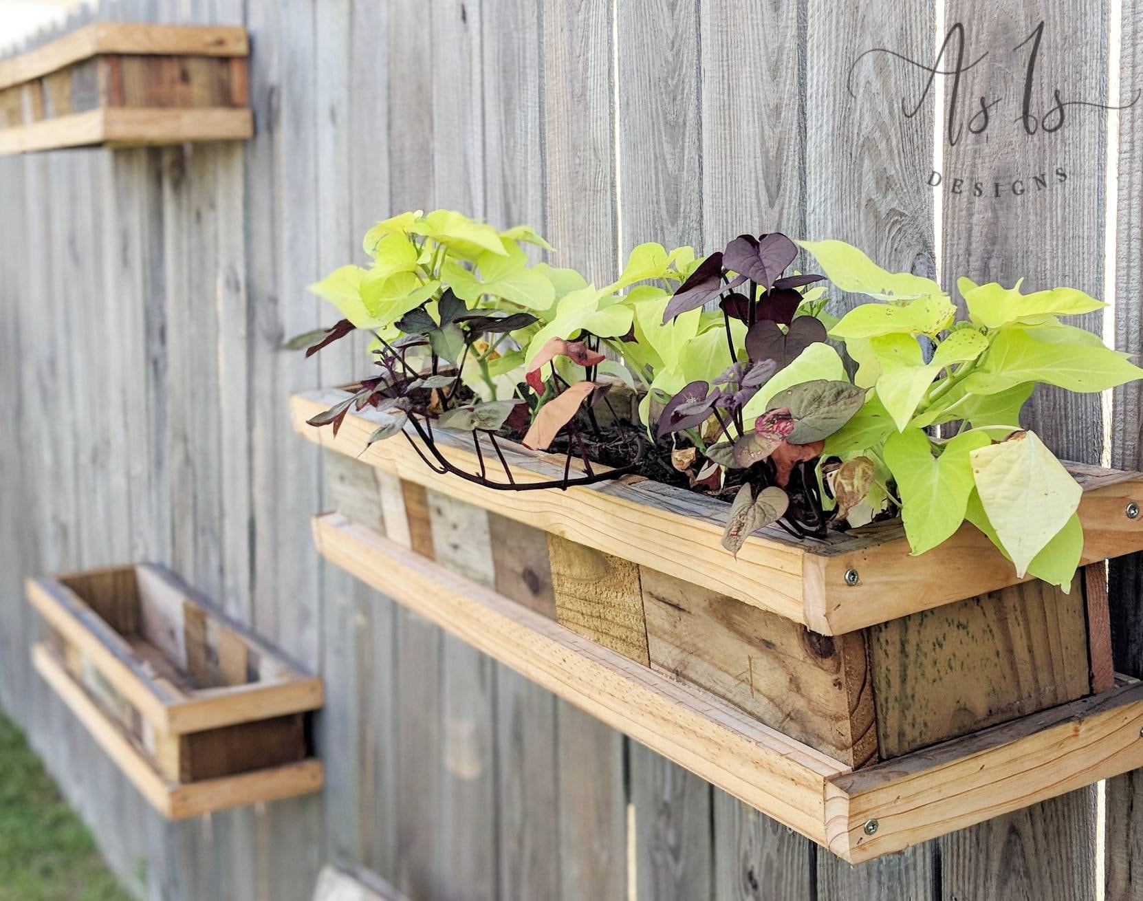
What gripper opening do I need for the green sweet potato vine leaf seen at (1023, 494) (metres)? About 0.07 meters
The wooden planter box seen at (176, 690) or the planter box side panel seen at (632, 611), which one's closer? The planter box side panel
